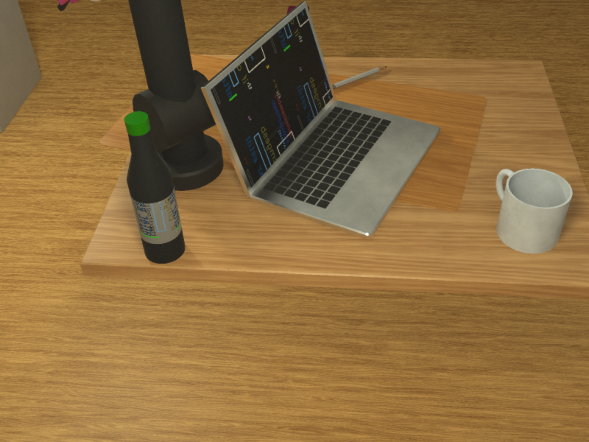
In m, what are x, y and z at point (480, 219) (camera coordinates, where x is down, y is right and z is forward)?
(-0.003, 0.283, 1.048)

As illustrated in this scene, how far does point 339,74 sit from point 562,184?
1.801 ft

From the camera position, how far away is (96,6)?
347.4 cm

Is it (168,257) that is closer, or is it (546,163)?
(168,257)

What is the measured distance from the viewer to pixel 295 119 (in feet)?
3.869

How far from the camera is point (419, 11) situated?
3322mm

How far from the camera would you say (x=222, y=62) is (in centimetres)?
142.8

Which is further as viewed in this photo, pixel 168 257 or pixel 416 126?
pixel 416 126

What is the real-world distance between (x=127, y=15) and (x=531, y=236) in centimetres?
287.9

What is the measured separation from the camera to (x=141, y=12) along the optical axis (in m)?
0.949

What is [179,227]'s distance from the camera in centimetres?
98.2

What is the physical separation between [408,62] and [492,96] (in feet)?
0.643

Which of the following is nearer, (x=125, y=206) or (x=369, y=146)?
(x=125, y=206)

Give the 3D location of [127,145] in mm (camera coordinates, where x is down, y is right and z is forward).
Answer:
(-133, -295, 1219)

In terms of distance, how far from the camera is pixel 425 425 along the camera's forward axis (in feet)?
5.476

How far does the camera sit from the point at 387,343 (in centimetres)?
185.5

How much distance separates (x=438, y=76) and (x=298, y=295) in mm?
851

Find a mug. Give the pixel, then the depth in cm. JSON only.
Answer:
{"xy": [527, 219], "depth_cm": 95.3}

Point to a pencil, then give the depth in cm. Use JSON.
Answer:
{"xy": [357, 77], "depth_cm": 135.1}
